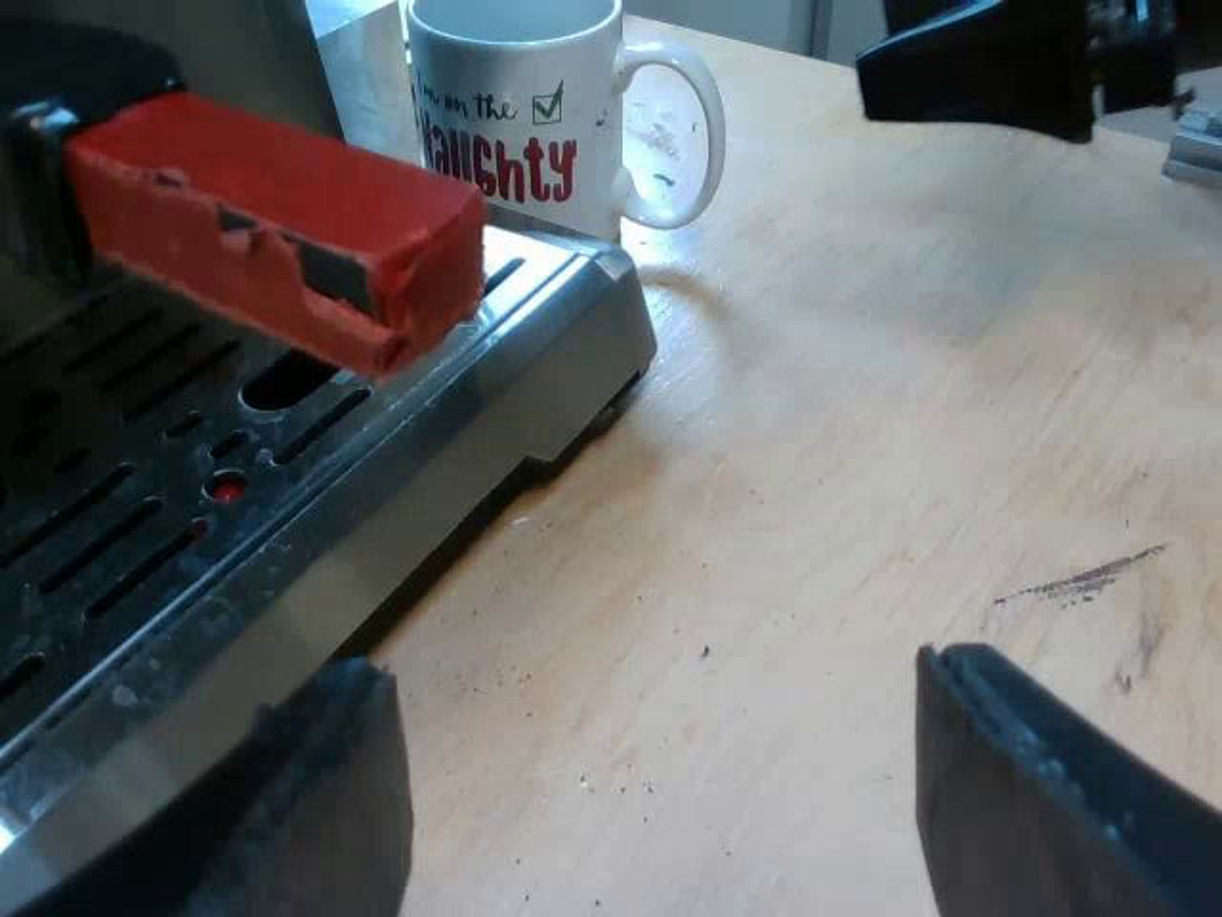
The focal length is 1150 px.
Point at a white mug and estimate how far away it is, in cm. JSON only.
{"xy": [520, 81], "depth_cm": 41.5}
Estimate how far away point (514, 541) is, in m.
0.36
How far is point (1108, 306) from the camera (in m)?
0.46
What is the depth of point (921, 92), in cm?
37.6
